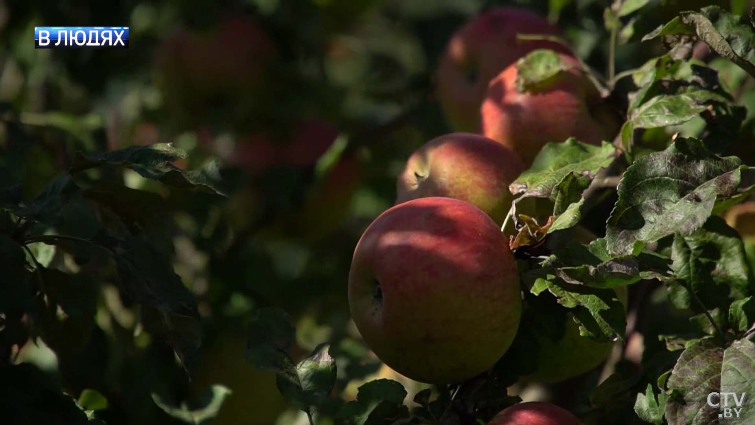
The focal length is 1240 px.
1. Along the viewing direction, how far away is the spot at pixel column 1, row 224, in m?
0.54 metres
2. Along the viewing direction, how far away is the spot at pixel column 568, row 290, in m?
0.50 metres
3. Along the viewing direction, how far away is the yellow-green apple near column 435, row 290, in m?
0.50 metres
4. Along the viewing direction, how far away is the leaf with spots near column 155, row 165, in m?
0.53 metres
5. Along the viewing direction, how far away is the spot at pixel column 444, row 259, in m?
0.50 metres
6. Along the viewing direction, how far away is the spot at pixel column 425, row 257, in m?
0.50 metres
